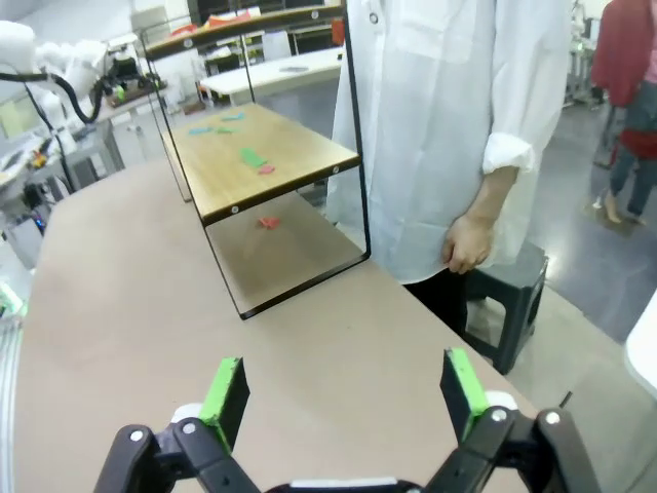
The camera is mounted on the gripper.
the dark plastic stool at (512, 298) depth = 1.06 m.
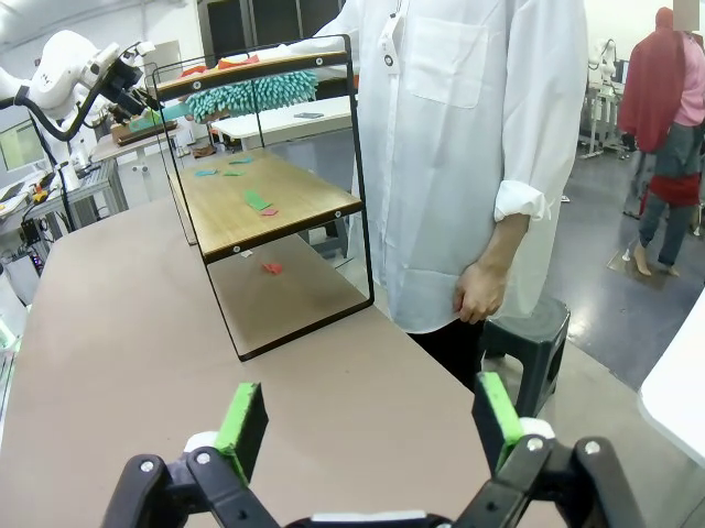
the shelf at (286, 205) depth = 0.50 m.
